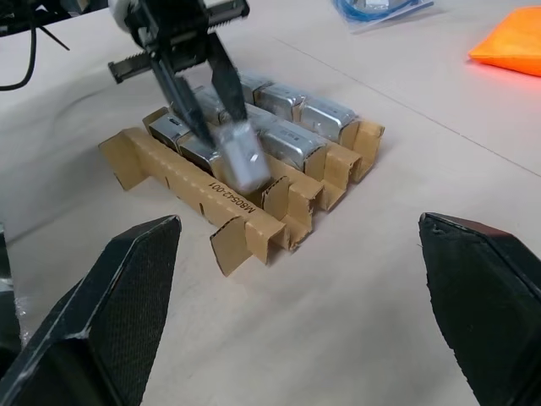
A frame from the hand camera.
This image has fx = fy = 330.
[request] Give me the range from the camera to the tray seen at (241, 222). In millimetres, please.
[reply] 217 mm, roughly.
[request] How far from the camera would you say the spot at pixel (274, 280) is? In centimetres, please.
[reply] 22.8 cm or so.
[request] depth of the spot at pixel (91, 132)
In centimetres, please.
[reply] Depth: 36.4 cm.
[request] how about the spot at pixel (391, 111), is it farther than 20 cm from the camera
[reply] yep
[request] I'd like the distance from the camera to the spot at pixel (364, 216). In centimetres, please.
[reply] It's roughly 25.5 cm from the lens.
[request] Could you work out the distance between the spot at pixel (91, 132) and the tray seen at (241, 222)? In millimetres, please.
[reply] Roughly 245 mm in a straight line.
